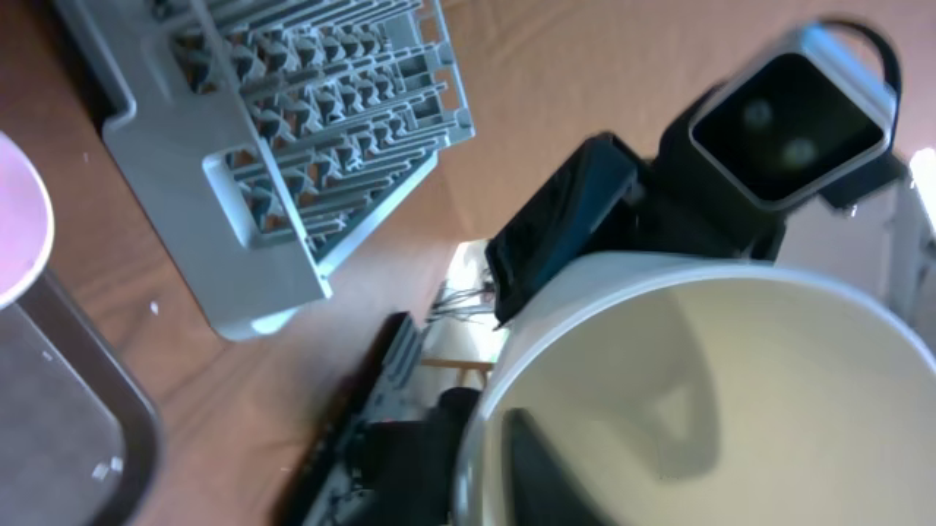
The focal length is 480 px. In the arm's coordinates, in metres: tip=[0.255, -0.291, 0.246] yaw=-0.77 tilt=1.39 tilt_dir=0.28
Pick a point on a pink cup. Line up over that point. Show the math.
Pink cup: pixel (27, 225)
Going straight down, the gripper lands: left of the picture
Error right in the picture ≈ -0.018 m (as if seen from straight overhead; perspective puts the point's pixel right of the landing spot)
Error up in the picture ≈ 0.080 m
Picture right, in the arm's axes = (cos(yaw), sin(yaw)) = (cos(-0.77), sin(-0.77)) = (0.718, -0.696)
Picture up, in the arm's axes = (-sin(yaw), cos(yaw)) = (0.696, 0.718)
Move = error right · picture right + error up · picture up = -0.018 · (0.718, -0.696) + 0.080 · (0.696, 0.718) = (0.043, 0.070) m
Goal = tip + move = (0.255, -0.291) + (0.043, 0.070) = (0.298, -0.221) m
Distance to move = √(0.043² + 0.070²) = 0.082 m
Lined up already (within 0.02 m)? 0.082 ≥ 0.02, so no
